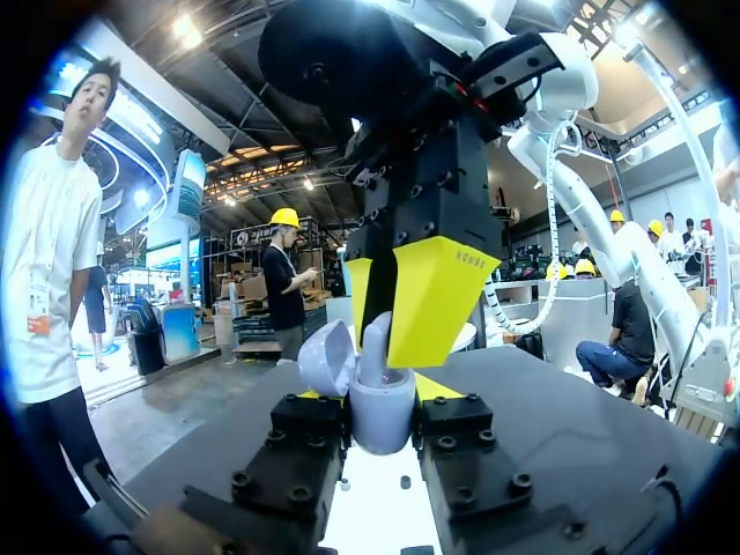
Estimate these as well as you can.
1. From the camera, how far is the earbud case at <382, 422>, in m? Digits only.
0.073
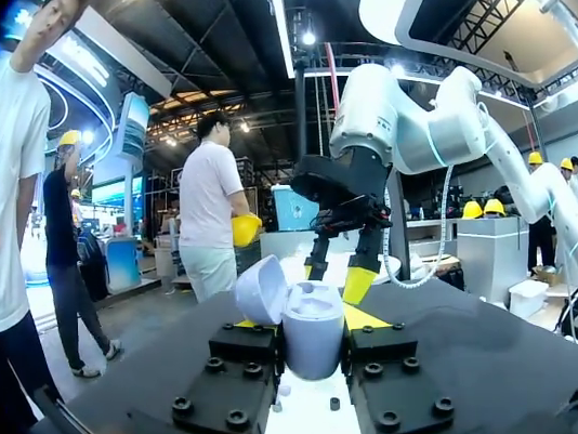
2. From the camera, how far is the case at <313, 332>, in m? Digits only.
0.077
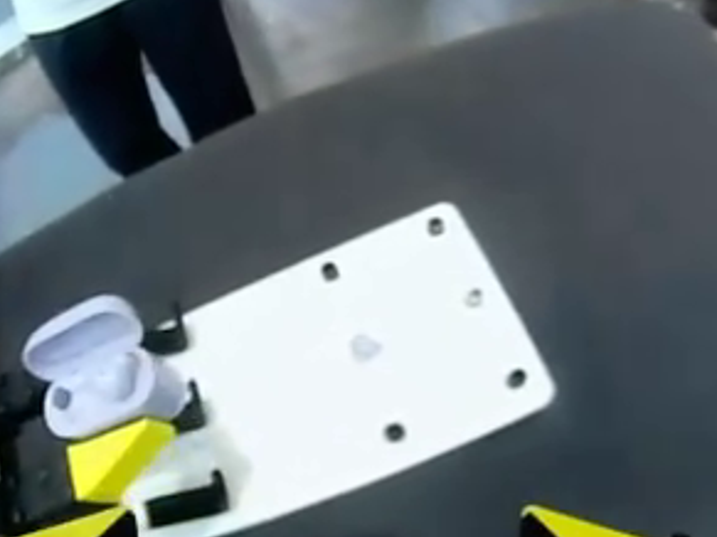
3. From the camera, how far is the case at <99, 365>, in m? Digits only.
0.166
